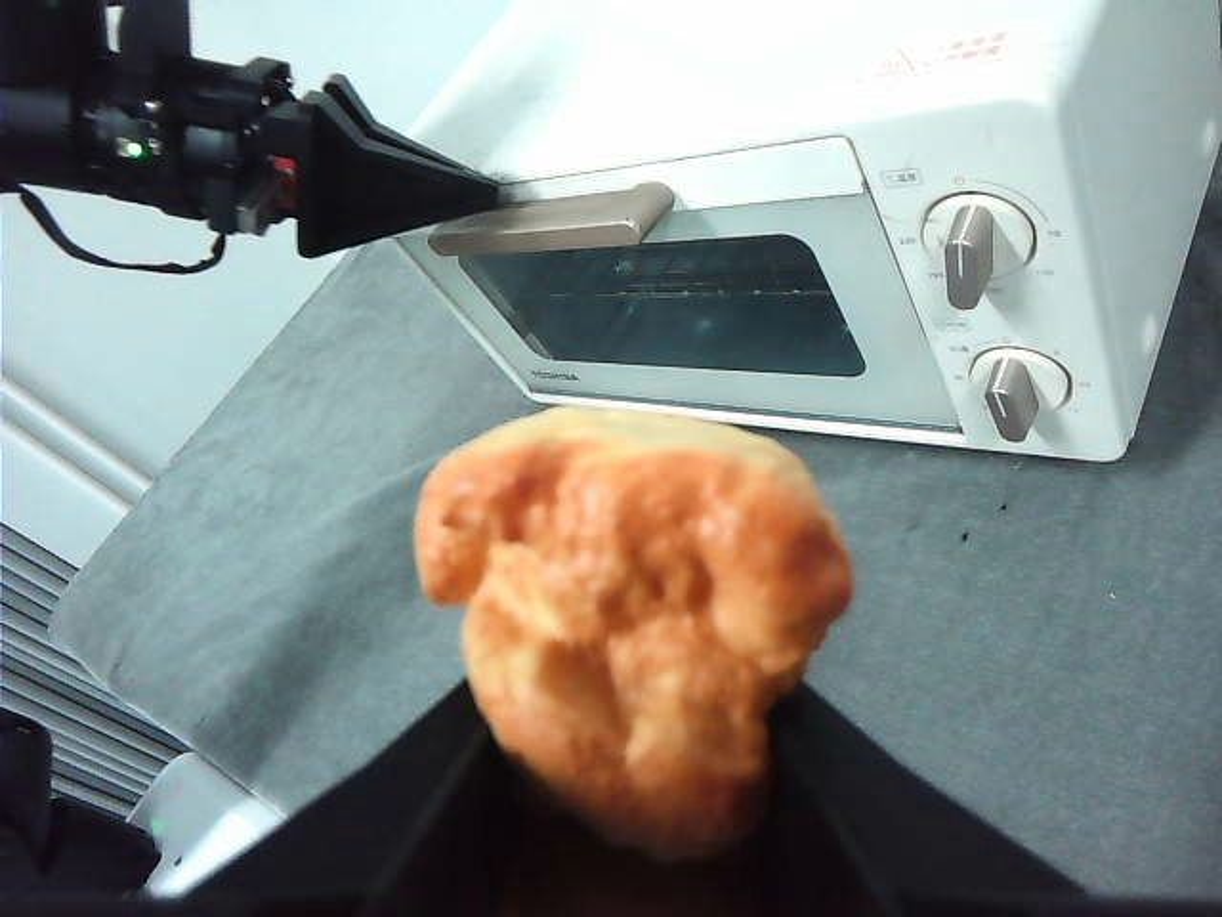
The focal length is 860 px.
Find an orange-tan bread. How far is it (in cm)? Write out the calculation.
Location: (631, 612)
Edge pixels: (417, 513), (792, 686)
Span in pixels = √((792 - 417)² + (686 - 513)²) = 413 px
Real span ≈ 4.3 cm
Distance = focal length · real span / span in pixels = 860 · 4.3 / 413 = 9.0 cm
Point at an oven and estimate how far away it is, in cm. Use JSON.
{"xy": [1070, 174], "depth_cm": 26.0}
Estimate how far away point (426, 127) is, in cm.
47.8
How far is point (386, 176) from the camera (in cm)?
38.1
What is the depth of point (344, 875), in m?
0.069
